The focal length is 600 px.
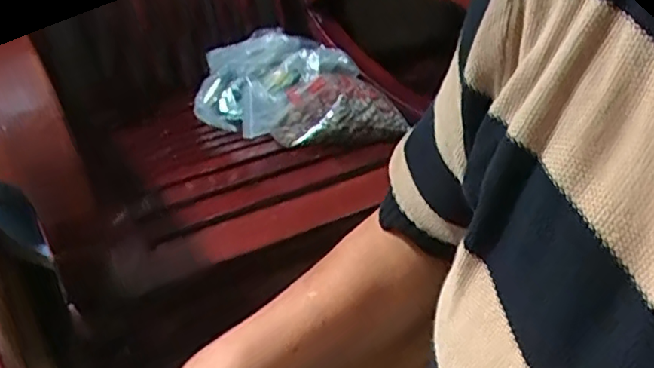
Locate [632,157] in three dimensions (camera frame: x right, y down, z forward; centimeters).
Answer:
(11.1, -1.0, 21.5)

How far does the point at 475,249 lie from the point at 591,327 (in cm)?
6.2

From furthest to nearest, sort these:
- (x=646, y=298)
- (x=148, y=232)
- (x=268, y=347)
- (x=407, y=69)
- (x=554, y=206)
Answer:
(x=407, y=69), (x=148, y=232), (x=268, y=347), (x=554, y=206), (x=646, y=298)

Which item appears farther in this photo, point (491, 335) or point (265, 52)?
point (265, 52)

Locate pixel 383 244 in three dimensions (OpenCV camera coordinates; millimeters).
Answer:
(40, 43, 424)

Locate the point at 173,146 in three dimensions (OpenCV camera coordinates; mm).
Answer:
(-226, -55, 876)

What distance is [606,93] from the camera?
0.223 m

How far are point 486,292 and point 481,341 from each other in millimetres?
21

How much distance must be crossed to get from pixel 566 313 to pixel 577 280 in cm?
1.3

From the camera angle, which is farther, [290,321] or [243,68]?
[243,68]

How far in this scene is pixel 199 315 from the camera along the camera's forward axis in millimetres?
669

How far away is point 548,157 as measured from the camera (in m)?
0.236

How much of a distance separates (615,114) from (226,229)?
53.9 cm

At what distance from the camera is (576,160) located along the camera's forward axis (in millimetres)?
227

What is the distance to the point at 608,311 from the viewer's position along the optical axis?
0.708 ft

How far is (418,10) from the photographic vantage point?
124.0 cm

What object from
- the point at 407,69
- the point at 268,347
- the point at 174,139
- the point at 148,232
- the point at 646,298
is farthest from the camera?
the point at 407,69

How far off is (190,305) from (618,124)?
533 millimetres

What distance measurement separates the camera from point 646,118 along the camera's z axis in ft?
0.698

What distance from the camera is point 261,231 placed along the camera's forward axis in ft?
2.326

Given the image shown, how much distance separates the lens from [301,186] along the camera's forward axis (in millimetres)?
768

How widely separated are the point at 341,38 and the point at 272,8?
135mm

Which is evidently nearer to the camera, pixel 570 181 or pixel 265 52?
pixel 570 181
